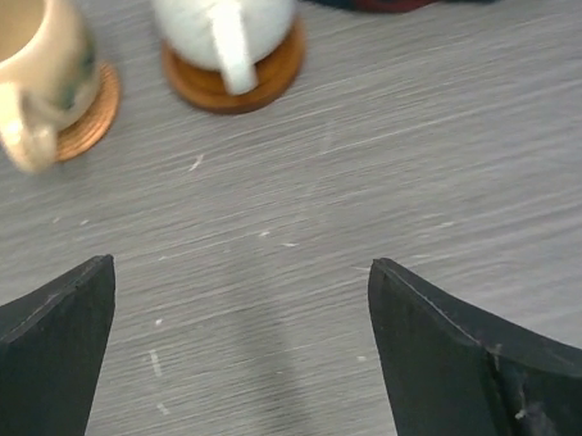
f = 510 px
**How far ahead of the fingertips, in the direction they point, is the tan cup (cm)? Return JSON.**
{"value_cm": 22.7}

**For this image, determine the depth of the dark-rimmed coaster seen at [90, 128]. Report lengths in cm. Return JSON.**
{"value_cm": 37.0}

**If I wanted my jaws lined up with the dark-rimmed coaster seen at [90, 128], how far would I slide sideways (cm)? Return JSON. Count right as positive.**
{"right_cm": -11.3}

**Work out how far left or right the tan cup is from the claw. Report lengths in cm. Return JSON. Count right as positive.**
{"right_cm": -16.5}

